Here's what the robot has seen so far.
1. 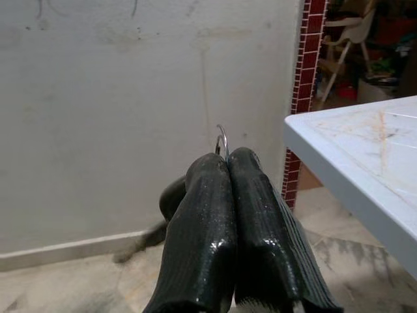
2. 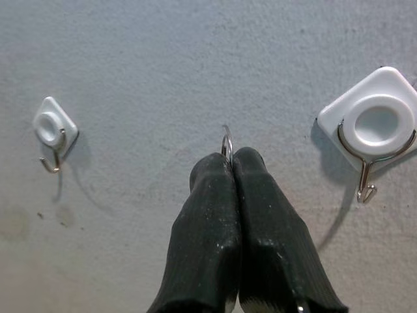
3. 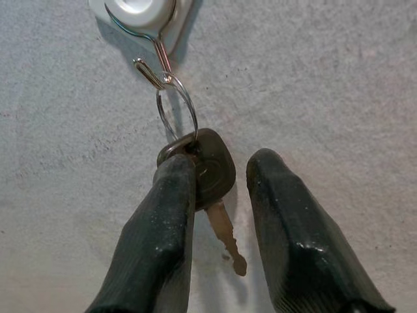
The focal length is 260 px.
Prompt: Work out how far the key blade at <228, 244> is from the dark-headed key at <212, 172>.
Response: about 0.044 m

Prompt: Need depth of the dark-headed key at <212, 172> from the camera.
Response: about 0.117 m

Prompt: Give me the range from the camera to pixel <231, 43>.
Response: about 0.097 m

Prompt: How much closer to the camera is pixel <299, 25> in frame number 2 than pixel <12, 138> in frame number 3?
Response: 0.035 m

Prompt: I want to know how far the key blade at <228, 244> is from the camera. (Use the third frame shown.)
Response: about 0.136 m

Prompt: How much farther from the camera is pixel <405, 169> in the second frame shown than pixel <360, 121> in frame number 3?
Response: 0.027 m

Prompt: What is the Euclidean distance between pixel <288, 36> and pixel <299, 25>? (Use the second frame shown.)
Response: about 0.007 m

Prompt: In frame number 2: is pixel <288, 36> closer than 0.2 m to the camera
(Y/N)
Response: Y

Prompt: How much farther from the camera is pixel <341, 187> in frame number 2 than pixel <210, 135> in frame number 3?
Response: 0.025 m

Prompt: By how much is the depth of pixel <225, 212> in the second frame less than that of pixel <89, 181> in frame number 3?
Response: 0.096 m

